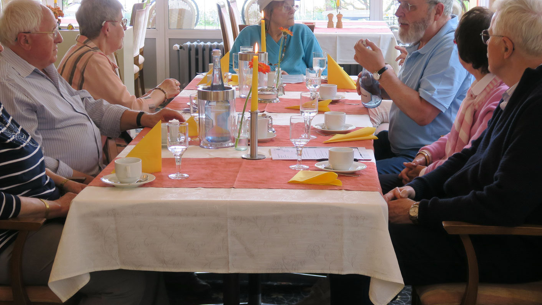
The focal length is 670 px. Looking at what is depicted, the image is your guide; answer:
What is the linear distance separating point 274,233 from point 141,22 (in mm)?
4398

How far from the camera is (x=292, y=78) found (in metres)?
3.66

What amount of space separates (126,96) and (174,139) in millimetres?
1203

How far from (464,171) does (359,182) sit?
1.26ft

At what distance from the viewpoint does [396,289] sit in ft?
5.25

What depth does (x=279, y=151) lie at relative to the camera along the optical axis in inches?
81.4

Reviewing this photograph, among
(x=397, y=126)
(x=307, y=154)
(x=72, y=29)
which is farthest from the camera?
(x=72, y=29)

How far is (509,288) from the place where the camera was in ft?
5.57

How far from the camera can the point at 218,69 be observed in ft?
7.33

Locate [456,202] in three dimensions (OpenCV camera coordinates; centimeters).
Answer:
(48, 13, 174)

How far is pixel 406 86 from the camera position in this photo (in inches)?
102

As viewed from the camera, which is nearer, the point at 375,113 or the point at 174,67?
the point at 375,113

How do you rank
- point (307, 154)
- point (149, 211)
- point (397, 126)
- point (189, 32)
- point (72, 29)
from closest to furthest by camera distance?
1. point (149, 211)
2. point (307, 154)
3. point (397, 126)
4. point (72, 29)
5. point (189, 32)

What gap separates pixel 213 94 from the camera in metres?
2.09

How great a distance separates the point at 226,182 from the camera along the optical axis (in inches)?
68.0

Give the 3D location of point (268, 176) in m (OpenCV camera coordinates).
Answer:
(-0.01, 0.06, 1.79)

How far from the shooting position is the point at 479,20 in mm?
2131

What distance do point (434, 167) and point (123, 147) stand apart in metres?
1.27

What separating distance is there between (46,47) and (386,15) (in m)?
5.08

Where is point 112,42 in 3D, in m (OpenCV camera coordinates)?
(-0.71, -0.49, 3.01)

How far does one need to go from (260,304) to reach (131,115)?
912 mm

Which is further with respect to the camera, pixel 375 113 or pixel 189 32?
pixel 189 32

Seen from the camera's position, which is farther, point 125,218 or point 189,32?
point 189,32
